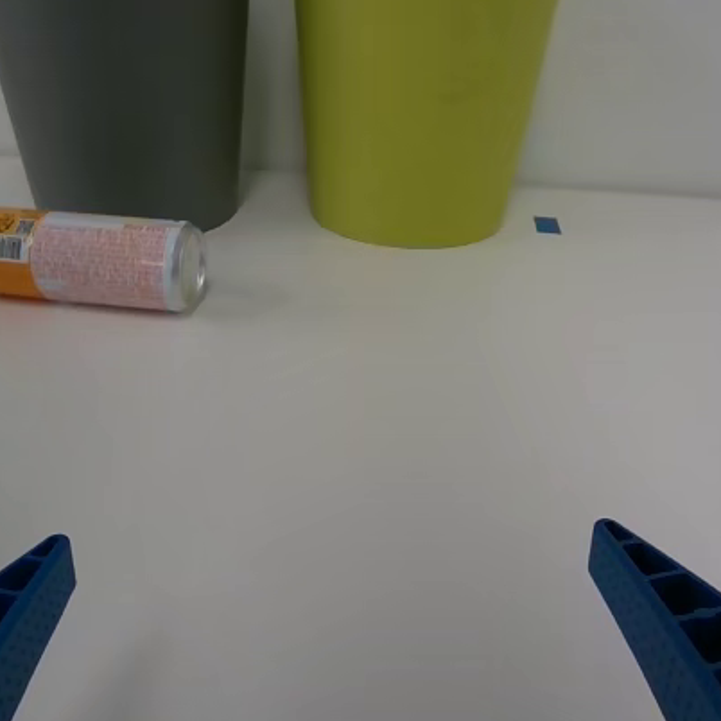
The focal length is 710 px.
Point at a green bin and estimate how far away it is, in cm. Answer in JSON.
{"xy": [427, 58], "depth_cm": 44.3}
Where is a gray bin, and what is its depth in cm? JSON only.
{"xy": [110, 38], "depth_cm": 42.9}
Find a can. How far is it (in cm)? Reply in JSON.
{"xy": [83, 257], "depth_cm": 39.3}
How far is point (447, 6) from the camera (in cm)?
42.5
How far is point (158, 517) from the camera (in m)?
0.273
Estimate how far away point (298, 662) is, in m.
0.220
